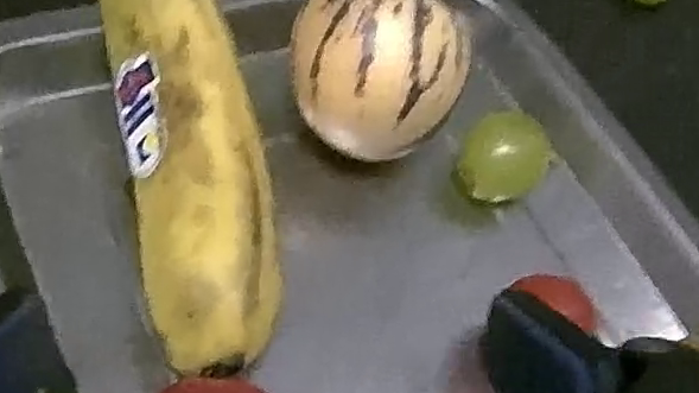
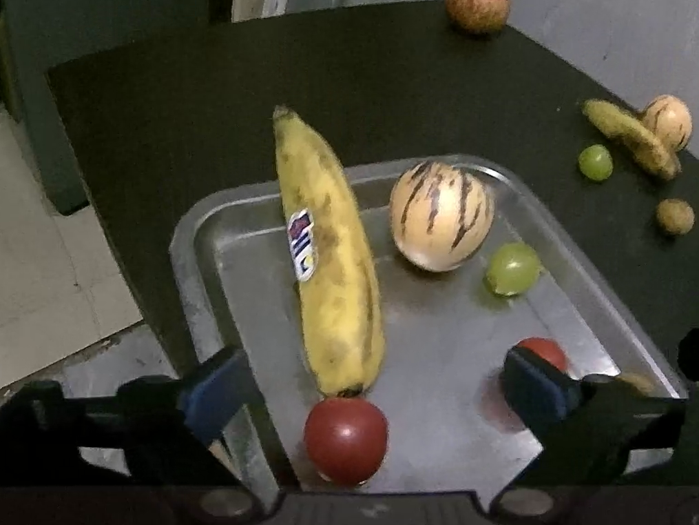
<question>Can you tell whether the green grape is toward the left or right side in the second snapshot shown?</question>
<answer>Right</answer>
